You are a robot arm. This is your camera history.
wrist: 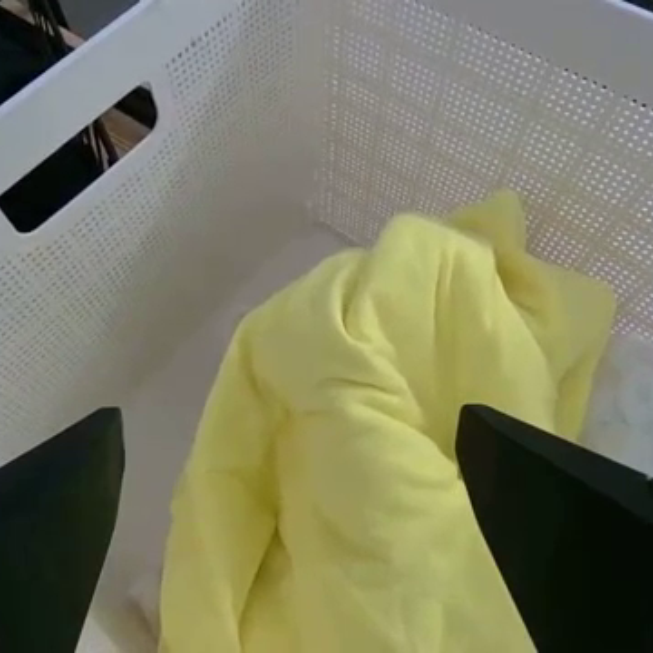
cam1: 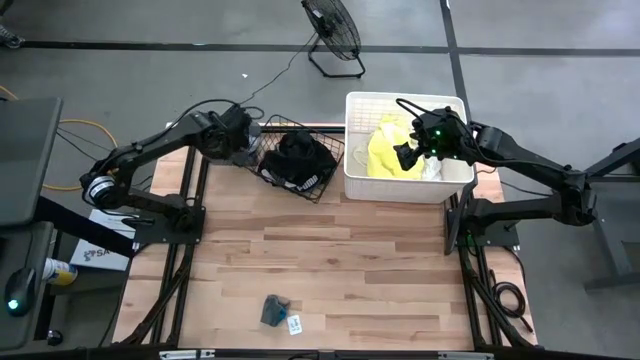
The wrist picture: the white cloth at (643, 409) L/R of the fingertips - Right
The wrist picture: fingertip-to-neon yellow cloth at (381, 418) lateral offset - 4 cm right
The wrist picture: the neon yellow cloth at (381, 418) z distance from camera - 21 cm
